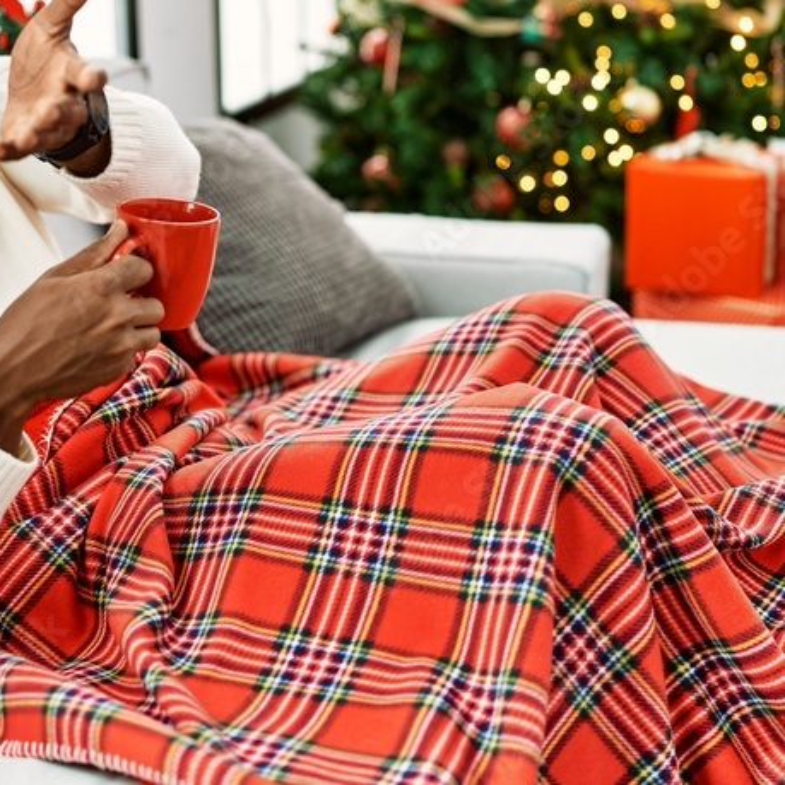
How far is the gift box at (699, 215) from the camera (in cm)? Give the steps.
Edge pixels: (698, 132), (698, 296)
Physical size: about 31.2 cm
Size in the image = 296 - 132 = 164 px
Focal length: about 1490 px
Depth = focal length * physical size / size in the image = 1490 * 31.2 / 164 = 283.5 cm
